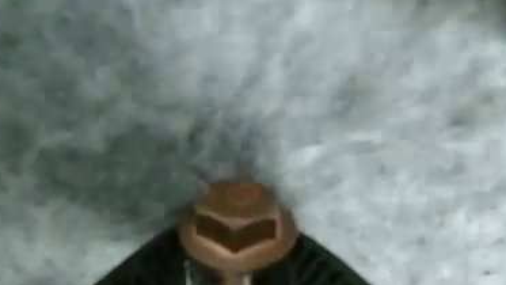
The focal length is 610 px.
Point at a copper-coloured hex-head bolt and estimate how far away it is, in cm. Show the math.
Location: (239, 232)
Edge pixels: (200, 201), (280, 259)
Size in the image = √((280 - 200)² + (259 - 201)²) = 99 px
True size ≈ 1.7 cm
Depth = focal length · true size / size in the image = 610 · 1.7 / 99 = 10.5 cm
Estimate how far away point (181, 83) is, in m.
0.096
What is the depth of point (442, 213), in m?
0.116
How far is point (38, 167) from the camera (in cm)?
10.3
